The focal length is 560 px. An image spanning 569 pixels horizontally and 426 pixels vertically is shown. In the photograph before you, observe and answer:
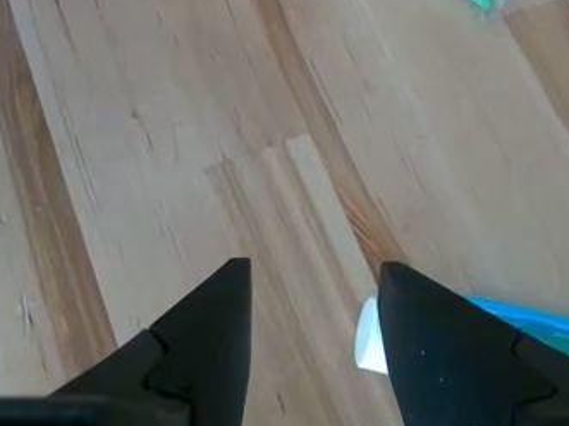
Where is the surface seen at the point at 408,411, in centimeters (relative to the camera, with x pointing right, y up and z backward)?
(2.0, -3.3, -9.3)

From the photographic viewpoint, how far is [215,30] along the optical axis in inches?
8.49

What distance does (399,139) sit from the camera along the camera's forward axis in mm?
211

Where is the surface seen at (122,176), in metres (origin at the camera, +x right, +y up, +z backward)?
(-0.058, 0.013, -0.198)

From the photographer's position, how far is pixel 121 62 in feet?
0.684

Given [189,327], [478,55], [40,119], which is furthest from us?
[478,55]

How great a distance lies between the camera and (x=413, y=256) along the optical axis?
0.200 metres

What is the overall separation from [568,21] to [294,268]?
155 millimetres

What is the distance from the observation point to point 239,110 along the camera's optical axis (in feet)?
0.683

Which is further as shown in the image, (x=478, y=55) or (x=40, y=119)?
(x=478, y=55)

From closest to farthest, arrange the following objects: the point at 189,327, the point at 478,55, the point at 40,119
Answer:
the point at 189,327 < the point at 40,119 < the point at 478,55

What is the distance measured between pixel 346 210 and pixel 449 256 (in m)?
0.040

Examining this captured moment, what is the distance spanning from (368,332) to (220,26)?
5.04 inches

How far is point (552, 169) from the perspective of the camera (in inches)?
8.39

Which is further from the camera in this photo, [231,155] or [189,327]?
[231,155]

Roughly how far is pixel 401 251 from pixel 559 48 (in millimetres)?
110

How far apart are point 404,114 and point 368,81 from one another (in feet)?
0.062

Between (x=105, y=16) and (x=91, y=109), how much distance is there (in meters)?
0.040

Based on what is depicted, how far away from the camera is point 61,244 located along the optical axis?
18.9 cm

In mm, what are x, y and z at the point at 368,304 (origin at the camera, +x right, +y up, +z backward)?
(28, -31, -191)

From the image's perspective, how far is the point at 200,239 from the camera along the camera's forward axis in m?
0.194

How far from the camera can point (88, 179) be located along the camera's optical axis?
0.196 metres

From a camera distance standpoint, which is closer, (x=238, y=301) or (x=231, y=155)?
(x=238, y=301)
